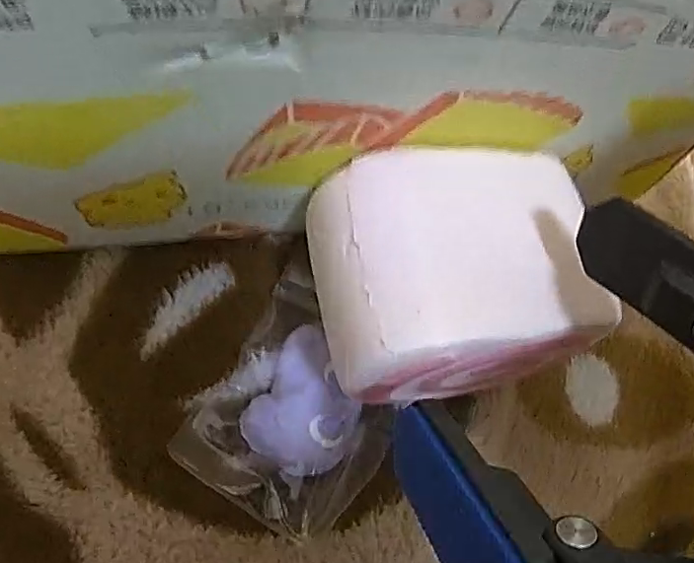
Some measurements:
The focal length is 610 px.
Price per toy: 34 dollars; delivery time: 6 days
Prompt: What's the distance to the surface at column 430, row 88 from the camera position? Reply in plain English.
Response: In this image, the depth of the surface at column 430, row 88 is roughly 124 millimeters.

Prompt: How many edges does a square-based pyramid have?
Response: Eight edges

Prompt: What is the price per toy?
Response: 34 dollars

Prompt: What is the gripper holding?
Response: It is holding a chunky pale pink block with a darker pink swirl on its end.

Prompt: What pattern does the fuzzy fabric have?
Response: It has large dark brown patches with pale marks on a tan background.

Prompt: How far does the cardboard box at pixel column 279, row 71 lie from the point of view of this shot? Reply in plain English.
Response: From the viewpoint of this photo, the cardboard box at pixel column 279, row 71 is 107 millimeters away.

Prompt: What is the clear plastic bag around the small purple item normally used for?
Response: It is used to package an item and keep it clean.

